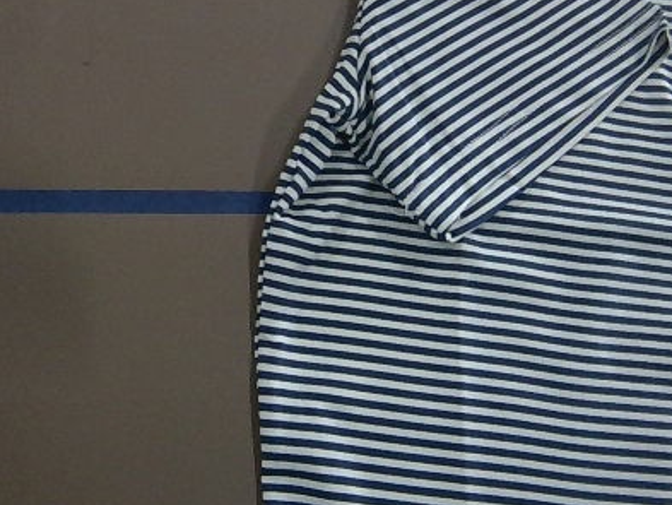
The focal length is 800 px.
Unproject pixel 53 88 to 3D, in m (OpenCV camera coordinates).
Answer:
(-0.120, -0.070, 0.328)

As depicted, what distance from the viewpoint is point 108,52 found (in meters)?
0.336

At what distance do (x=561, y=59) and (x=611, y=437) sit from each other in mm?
170

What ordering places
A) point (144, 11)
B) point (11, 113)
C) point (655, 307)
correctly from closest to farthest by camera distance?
point (11, 113), point (144, 11), point (655, 307)

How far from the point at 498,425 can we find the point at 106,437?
15.9 cm

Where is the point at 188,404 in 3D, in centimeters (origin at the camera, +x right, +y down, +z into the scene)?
(-5.9, 6.1, 31.7)

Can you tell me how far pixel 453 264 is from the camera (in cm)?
34.8

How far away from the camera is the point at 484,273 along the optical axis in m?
0.351

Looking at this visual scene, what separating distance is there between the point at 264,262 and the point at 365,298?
0.149 feet

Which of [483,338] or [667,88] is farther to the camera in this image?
[667,88]

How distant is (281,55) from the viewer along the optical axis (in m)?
0.354

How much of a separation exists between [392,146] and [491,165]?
48mm

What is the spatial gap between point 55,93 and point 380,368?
0.180 m

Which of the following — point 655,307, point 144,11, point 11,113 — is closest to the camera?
point 11,113

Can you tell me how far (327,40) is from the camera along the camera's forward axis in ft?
1.181

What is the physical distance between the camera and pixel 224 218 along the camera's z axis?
334 mm

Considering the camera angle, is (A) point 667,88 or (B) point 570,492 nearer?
(B) point 570,492

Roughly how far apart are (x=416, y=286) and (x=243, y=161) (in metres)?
0.091

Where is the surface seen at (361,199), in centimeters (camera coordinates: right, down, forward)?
(1.1, -2.3, 34.7)

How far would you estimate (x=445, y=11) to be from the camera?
369 mm

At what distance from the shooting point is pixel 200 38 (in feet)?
1.137

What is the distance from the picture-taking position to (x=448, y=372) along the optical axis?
0.341m

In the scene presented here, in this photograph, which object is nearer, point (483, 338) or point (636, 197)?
point (483, 338)
